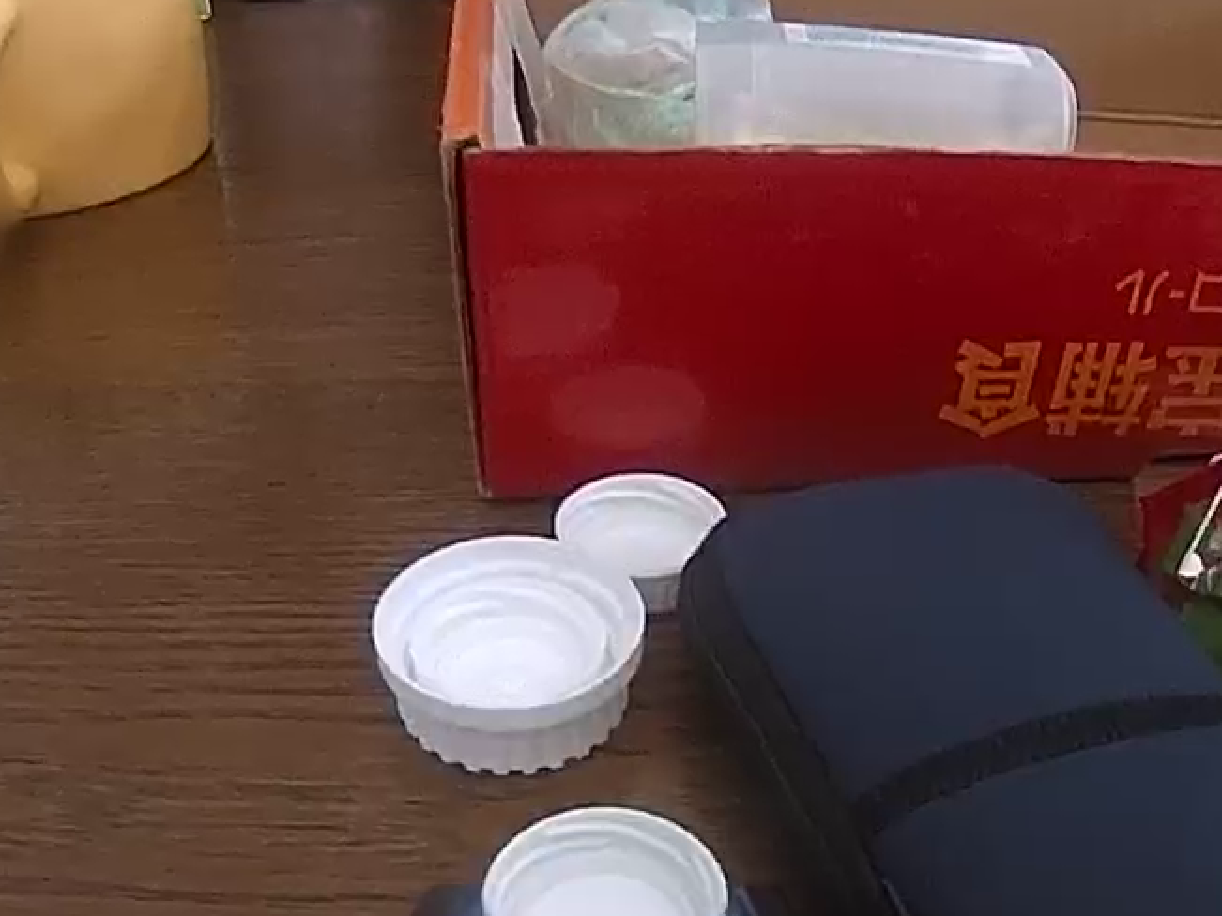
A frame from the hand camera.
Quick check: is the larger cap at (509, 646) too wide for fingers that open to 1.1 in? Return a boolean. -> True
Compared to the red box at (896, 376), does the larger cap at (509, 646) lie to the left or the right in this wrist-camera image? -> left
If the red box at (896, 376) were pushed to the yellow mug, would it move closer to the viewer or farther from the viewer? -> farther
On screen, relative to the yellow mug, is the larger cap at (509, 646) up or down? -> down
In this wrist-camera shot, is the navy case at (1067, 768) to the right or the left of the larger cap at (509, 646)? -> right
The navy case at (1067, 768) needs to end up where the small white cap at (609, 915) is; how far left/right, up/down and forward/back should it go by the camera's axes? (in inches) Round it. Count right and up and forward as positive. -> (-2, -1, +0)
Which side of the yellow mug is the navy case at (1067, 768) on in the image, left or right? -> right
